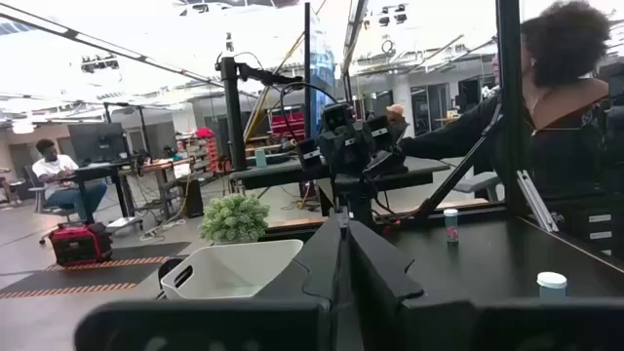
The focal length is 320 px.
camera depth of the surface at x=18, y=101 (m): 3.877
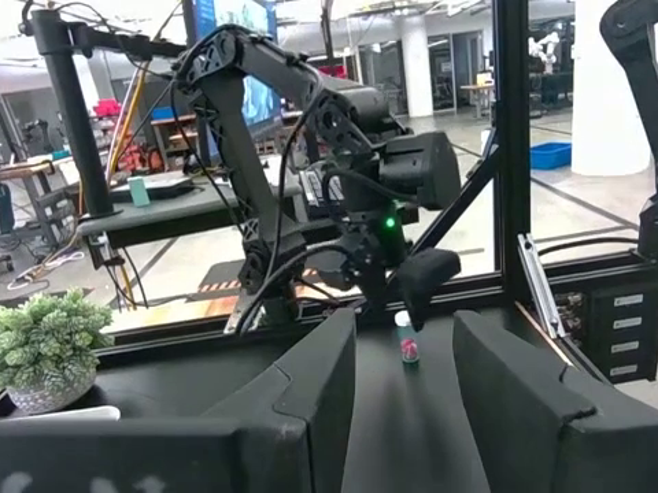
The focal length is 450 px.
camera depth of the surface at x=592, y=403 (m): 0.059
